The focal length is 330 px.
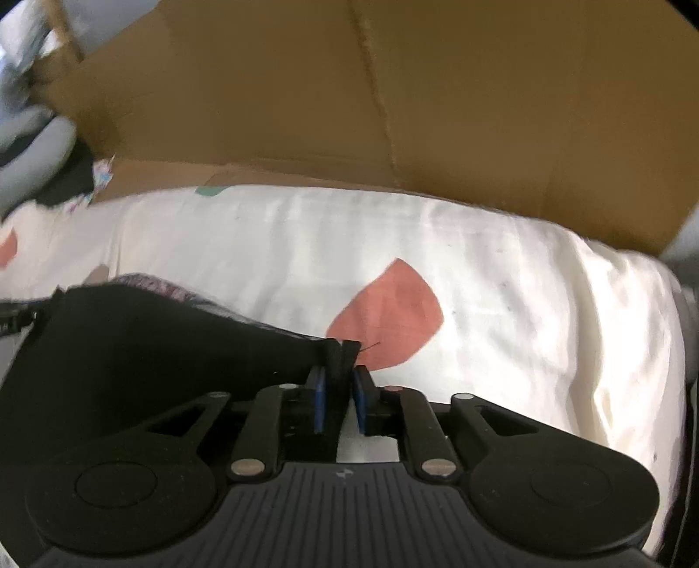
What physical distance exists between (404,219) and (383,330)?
0.086 m

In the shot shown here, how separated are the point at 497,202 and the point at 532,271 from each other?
72 millimetres

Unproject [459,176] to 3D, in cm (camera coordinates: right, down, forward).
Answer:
(8.4, -8.9, 22.0)

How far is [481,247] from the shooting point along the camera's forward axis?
195 mm

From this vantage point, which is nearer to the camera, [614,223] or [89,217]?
[614,223]

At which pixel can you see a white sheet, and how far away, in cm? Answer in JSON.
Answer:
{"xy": [503, 280], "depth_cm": 17.8}

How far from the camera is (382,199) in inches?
9.37

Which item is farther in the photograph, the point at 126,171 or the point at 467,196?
the point at 126,171

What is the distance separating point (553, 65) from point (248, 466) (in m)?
0.213

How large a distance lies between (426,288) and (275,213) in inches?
5.39

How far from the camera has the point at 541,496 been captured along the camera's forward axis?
42 mm

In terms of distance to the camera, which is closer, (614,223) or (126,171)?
(614,223)

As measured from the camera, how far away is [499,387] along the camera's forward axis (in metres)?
0.149

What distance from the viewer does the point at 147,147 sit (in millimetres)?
399

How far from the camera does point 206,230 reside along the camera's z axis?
0.256 metres

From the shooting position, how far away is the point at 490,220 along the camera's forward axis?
0.678ft

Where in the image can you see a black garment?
[144, 345]

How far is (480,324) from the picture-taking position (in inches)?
6.66

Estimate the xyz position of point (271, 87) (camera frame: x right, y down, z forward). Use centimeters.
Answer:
(-6.3, -17.5, 22.6)
